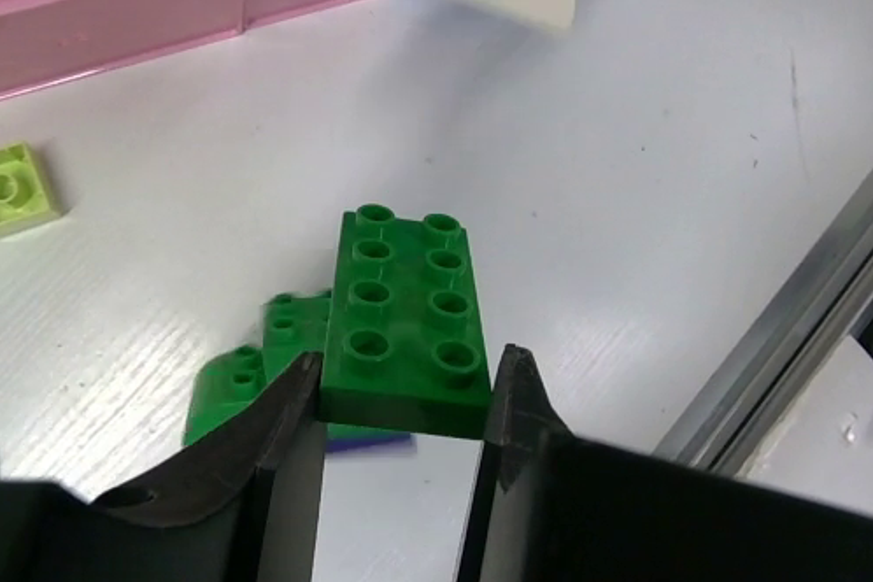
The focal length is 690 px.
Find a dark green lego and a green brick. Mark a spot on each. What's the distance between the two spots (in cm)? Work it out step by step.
Dark green lego: at (232, 379), depth: about 24.5 cm
Green brick: at (407, 353), depth: about 13.3 cm
Offset in the image plane: about 6.2 cm
Depth offset = 24.5 - 13.3 = 11.2 cm
Distance = sqrt(offset in the image plane^2 + depth offset^2) = sqrt(6.2^2 + 11.2^2) = 12.8 cm
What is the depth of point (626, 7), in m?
0.381
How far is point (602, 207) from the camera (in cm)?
37.2
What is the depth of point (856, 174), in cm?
41.0
